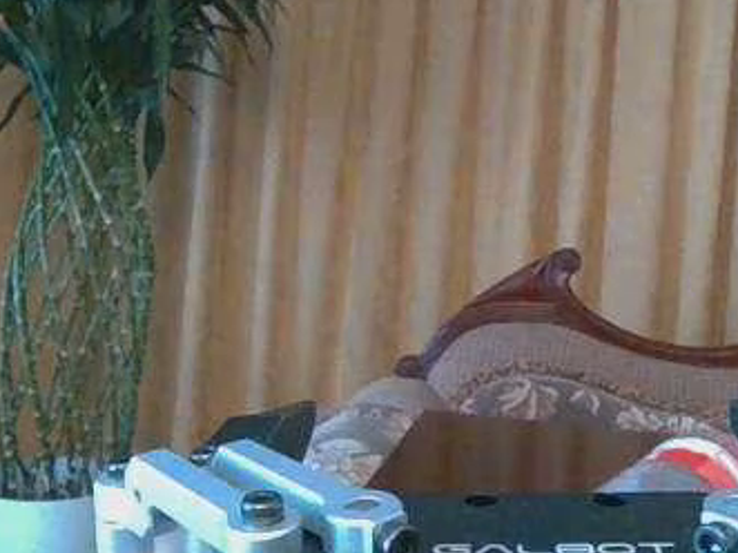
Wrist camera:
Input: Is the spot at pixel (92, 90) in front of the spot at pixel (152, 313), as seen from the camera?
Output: yes
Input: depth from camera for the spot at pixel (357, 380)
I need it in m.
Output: 2.52 meters
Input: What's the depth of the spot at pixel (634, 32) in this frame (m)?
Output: 2.27 meters
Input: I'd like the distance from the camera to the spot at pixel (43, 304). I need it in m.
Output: 2.05 meters
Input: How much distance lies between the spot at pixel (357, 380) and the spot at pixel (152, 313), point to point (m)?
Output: 0.61 meters
